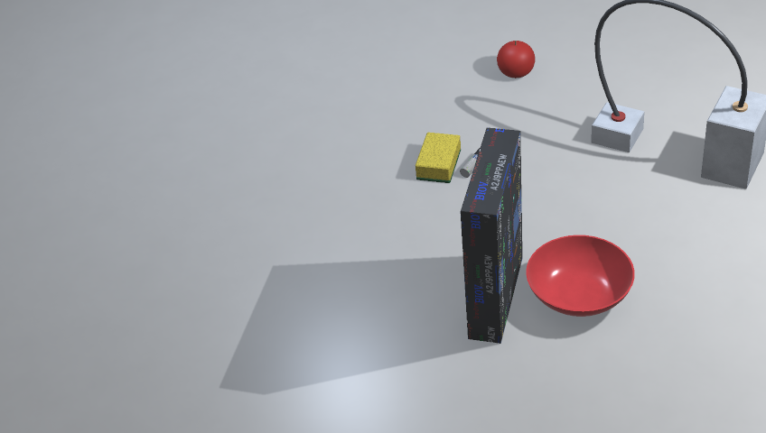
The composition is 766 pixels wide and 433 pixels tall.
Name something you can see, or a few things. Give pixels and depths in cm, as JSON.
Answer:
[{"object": "box", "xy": [492, 234], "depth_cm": 194.9}]

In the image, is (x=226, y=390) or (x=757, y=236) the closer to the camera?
(x=226, y=390)

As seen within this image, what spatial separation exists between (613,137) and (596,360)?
525 mm

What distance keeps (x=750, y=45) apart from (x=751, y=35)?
3.5 cm

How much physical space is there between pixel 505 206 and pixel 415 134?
56.6cm

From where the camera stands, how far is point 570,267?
87.21 inches

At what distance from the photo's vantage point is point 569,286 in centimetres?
219.0

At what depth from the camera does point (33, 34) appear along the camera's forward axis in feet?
9.51

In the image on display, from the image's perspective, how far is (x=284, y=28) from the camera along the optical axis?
2833mm

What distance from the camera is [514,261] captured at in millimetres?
2158

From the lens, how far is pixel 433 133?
2468 millimetres

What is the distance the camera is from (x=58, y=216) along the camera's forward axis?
8.002ft

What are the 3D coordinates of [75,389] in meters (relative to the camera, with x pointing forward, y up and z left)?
(2.120, -0.282, 0.501)

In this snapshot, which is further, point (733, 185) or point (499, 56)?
point (499, 56)

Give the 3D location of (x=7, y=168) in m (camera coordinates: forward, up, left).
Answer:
(2.557, 0.095, 0.738)

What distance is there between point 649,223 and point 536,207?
202 millimetres

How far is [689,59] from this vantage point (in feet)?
8.63

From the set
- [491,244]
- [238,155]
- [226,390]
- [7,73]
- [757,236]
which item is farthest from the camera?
[7,73]
